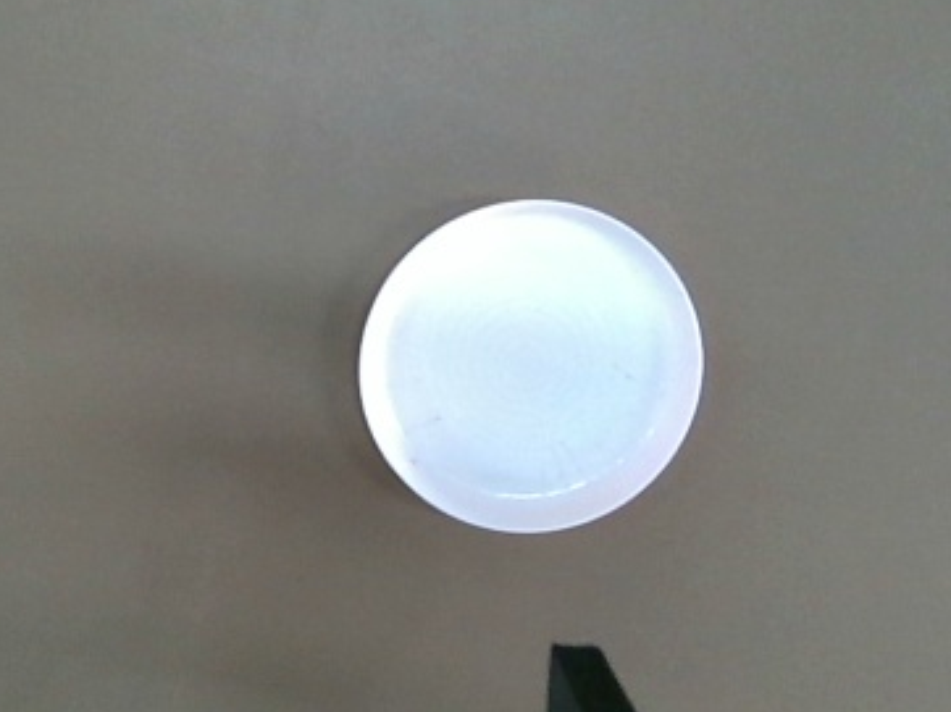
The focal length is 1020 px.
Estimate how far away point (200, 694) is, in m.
0.608
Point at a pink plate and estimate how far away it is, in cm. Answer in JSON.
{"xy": [531, 366], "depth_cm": 56.3}
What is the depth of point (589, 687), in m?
0.132
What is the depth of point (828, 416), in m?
0.567
